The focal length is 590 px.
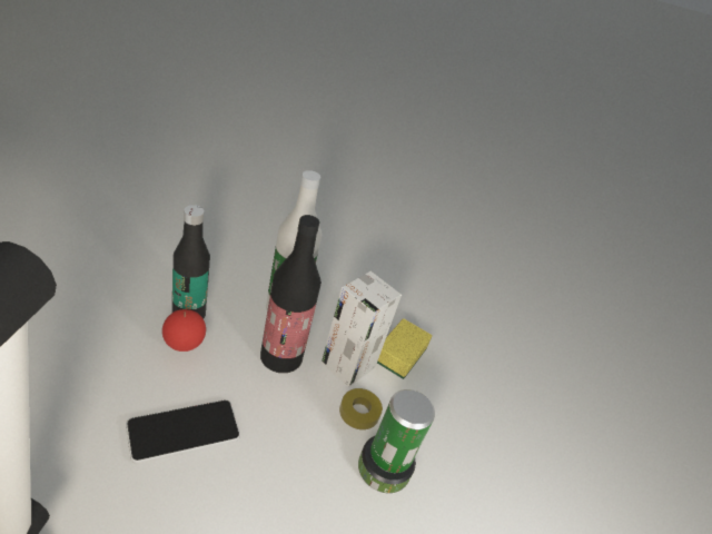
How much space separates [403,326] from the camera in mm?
1107

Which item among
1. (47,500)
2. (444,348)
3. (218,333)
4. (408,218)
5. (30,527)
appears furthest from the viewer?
(408,218)

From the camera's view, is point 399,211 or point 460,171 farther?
point 460,171

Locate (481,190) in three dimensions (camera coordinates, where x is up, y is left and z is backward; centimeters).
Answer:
(21.5, -35.3, -165.1)

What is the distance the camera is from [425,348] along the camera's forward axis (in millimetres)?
1110

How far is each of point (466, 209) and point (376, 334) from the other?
0.696 metres

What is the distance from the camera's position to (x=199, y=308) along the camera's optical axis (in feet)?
3.386

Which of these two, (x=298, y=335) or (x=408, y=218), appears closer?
(x=298, y=335)

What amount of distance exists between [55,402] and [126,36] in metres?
1.450

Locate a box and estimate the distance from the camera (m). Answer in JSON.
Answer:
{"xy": [359, 327], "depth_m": 0.936}

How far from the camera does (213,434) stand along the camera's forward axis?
883 millimetres

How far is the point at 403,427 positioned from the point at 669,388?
69.9cm

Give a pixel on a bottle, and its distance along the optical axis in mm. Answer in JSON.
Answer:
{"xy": [292, 303], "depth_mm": 903}

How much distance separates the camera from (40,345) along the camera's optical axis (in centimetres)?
94.6

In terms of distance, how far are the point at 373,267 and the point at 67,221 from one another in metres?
0.636

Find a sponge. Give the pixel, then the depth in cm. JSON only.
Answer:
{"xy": [404, 348], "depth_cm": 106.3}

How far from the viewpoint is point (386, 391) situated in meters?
1.030

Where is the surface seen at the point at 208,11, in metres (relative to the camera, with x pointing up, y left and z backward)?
(0.984, 0.568, -2.255)

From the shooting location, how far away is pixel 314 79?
198.5cm

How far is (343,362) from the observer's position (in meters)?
1.001
